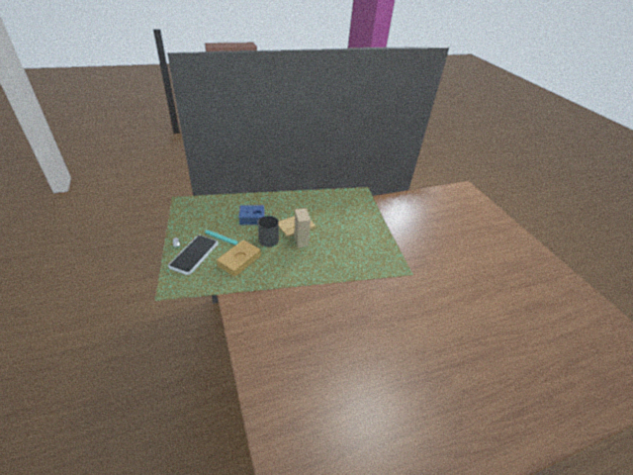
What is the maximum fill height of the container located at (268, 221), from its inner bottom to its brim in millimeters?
69mm
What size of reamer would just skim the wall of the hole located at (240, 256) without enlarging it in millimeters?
32mm
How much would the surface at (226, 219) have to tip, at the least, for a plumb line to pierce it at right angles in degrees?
0 deg
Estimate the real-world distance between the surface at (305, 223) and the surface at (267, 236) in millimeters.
117mm
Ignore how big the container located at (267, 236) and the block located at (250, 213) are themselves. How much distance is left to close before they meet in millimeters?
43mm
